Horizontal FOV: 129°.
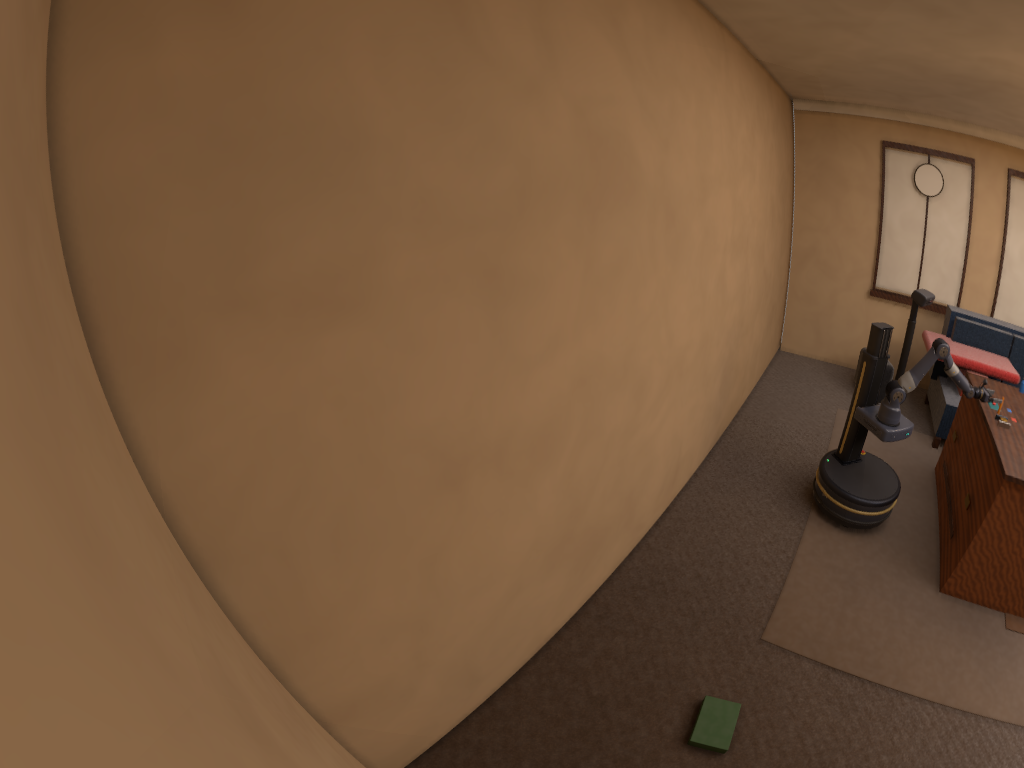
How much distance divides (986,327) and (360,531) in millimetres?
4717

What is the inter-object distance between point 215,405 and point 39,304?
416mm

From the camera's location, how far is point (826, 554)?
196.3 cm

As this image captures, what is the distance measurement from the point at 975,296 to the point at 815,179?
207.6cm

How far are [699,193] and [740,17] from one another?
1.131 m

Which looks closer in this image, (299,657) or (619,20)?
(299,657)

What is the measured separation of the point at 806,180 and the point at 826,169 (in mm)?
258

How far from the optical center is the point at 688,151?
1672mm

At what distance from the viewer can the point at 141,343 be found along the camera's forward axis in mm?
513

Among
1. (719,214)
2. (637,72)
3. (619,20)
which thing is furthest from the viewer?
(719,214)

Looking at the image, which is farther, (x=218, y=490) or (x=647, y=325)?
(x=647, y=325)

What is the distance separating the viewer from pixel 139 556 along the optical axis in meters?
0.299

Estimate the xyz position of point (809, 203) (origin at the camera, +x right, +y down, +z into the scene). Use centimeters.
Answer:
(304.6, -184.8, 369.4)

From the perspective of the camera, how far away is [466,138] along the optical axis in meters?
0.861

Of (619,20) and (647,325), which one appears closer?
(619,20)

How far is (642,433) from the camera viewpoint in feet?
6.306

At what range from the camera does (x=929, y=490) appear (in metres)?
2.165

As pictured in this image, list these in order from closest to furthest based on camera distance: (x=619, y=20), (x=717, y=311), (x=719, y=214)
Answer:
(x=619, y=20), (x=719, y=214), (x=717, y=311)

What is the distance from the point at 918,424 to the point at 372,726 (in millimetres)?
4485

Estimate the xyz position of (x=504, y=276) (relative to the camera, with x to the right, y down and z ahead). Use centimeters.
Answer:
(-1.8, -25.5, 105.5)

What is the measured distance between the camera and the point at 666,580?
6.712 ft

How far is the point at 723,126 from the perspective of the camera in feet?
6.404

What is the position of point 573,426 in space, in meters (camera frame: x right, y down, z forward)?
(0.200, 0.138, 1.459)
